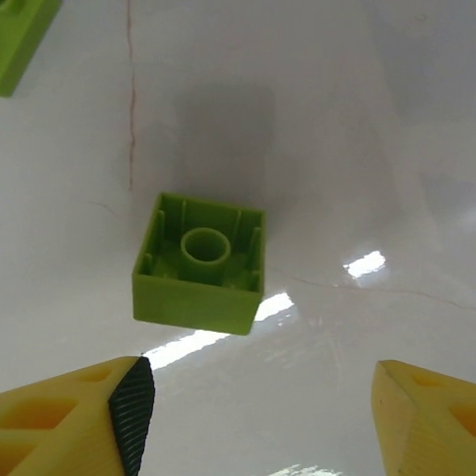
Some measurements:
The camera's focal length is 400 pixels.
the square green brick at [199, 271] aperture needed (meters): 0.031
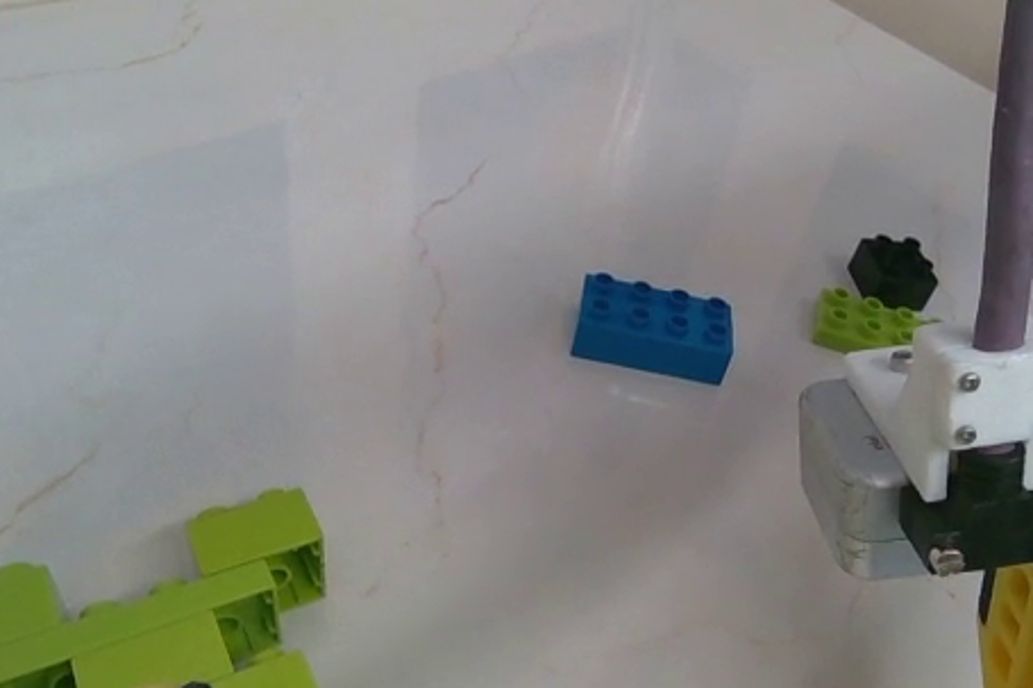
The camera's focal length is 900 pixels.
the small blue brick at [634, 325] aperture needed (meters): 0.035
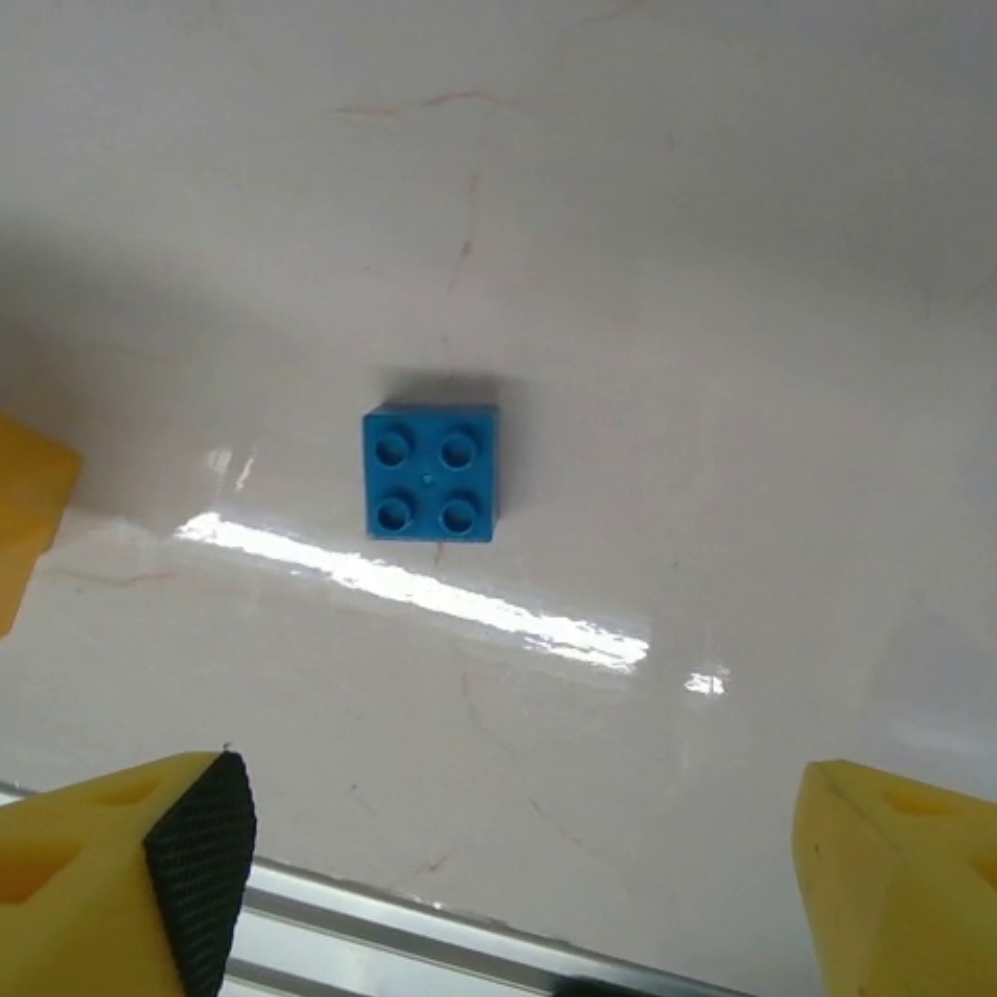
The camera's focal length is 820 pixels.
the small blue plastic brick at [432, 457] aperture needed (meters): 0.032
